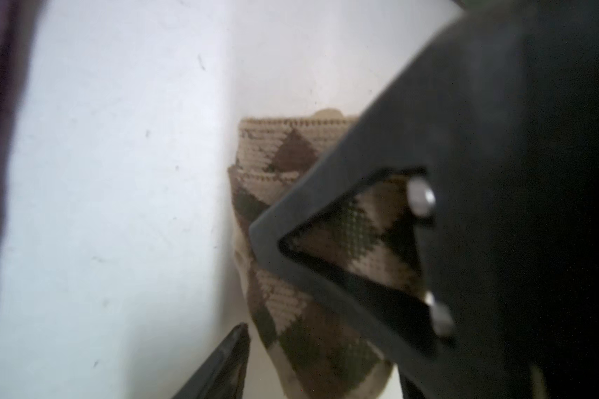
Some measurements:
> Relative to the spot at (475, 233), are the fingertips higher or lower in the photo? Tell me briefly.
In the photo, the fingertips appear lower than the spot at (475, 233).
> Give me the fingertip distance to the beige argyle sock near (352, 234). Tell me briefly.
Roughly 53 mm.
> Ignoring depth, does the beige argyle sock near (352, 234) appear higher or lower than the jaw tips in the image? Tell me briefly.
The beige argyle sock near (352, 234) is higher in the image.
